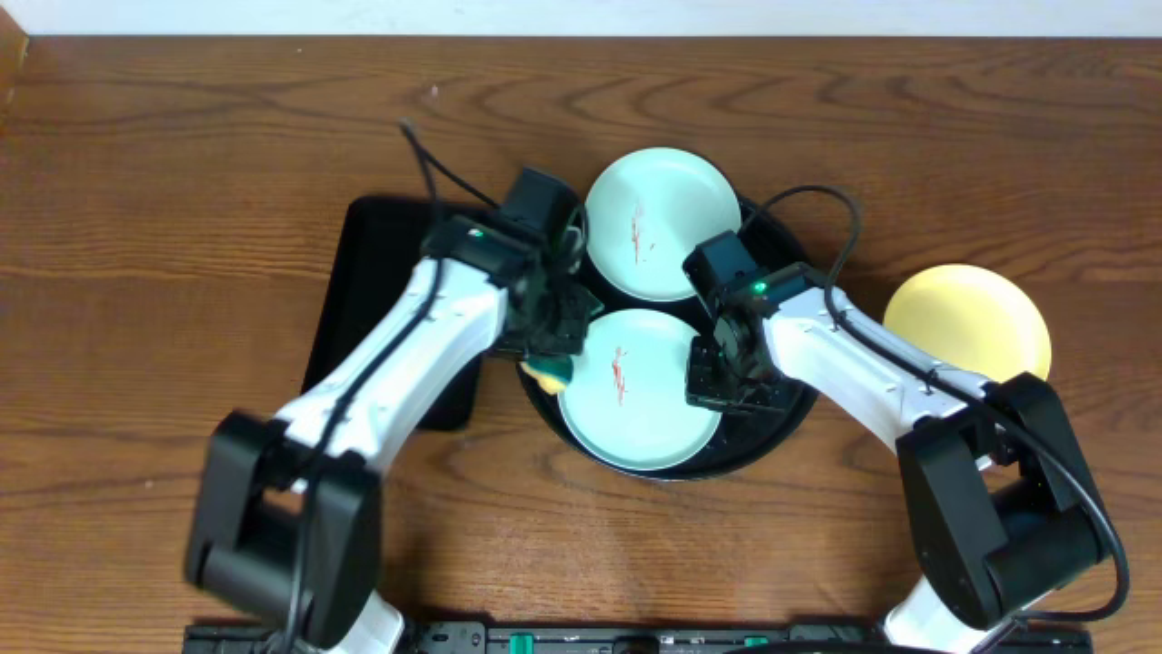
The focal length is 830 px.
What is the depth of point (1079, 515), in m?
0.47
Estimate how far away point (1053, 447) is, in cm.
46.3
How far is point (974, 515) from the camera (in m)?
0.46
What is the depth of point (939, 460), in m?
0.45
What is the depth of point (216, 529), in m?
0.45
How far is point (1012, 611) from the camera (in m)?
0.47
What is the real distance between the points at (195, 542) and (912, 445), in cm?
39.9
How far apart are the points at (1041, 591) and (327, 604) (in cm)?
39.5
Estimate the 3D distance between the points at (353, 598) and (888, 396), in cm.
34.0
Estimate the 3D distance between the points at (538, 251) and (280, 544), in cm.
26.9
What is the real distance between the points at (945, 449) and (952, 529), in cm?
4.4
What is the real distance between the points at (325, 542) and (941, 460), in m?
0.33
